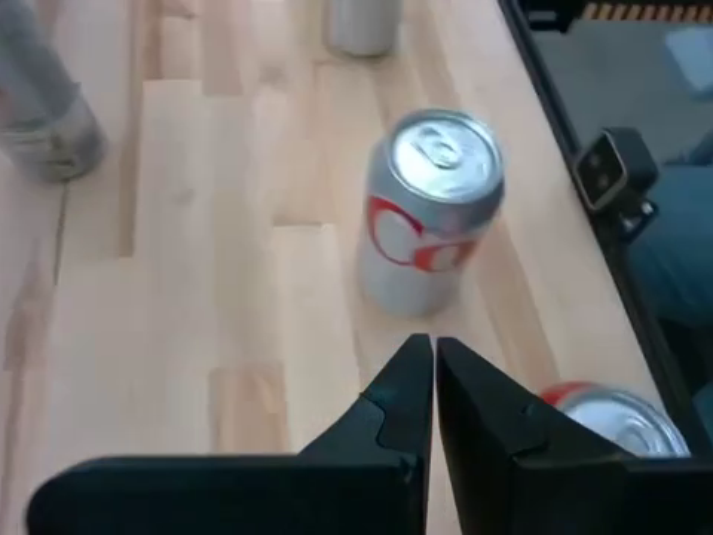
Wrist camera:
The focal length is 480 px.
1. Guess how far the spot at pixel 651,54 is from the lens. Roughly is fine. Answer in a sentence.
The spot at pixel 651,54 sits about 68 inches away.
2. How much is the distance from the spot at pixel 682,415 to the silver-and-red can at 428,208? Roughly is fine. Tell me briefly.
9 inches or so.
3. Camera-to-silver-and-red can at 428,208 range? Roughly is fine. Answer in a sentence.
Its depth is about 8 inches.
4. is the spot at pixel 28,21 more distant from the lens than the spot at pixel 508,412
Yes.
